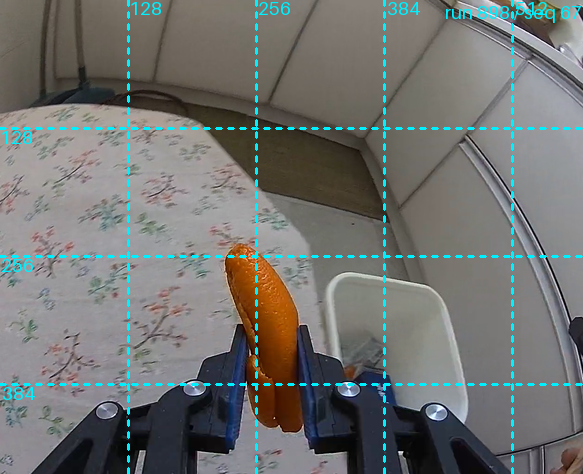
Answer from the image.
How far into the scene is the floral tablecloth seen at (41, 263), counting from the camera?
199mm
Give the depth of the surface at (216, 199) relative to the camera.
339mm
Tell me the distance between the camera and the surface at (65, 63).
605mm
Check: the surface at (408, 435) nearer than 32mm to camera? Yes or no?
no
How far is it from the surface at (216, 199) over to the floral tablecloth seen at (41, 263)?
215mm
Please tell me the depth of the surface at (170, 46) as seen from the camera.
692mm
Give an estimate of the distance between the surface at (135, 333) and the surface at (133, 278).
54mm
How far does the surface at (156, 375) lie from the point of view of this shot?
196mm
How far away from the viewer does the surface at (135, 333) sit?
209mm
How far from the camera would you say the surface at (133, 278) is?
236mm
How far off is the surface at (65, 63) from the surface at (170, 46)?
381mm
